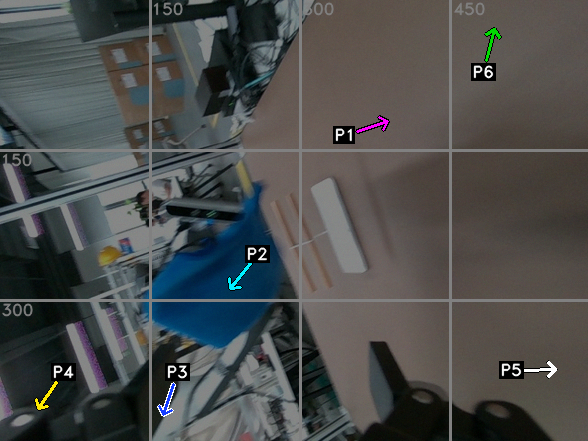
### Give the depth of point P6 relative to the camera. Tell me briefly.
The camera is separated from point P6 by 40.2 centimetres.

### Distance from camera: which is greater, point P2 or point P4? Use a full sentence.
Comparing how far point P2 and point P4 are from the camera, the farther is point P2.

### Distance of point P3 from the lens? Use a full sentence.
Point P3 has a depth from the camera of 13.5 centimetres.

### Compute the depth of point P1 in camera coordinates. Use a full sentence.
The z-distance from the camera to point P1 is 60.9 centimetres.

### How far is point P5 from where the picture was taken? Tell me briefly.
The depth of point P5 is 47.4 centimetres.

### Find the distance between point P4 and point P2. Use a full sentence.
Point P2 lies at a distance from point P4 of about 25.4 centimetres.

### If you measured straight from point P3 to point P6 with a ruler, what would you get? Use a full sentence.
The real-world distance between point P3 and point P6 is approximately 48.4 centimetres.

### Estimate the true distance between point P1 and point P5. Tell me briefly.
From point P1 to point P5 it is 44.0 centimetres.

